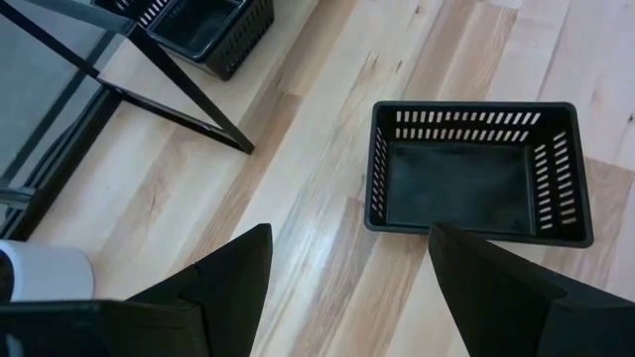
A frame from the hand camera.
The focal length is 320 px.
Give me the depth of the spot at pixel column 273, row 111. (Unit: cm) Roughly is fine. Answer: 36
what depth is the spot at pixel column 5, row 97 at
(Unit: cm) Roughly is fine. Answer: 157
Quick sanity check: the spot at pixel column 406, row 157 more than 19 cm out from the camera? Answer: yes
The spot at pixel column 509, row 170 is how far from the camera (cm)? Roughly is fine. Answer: 30
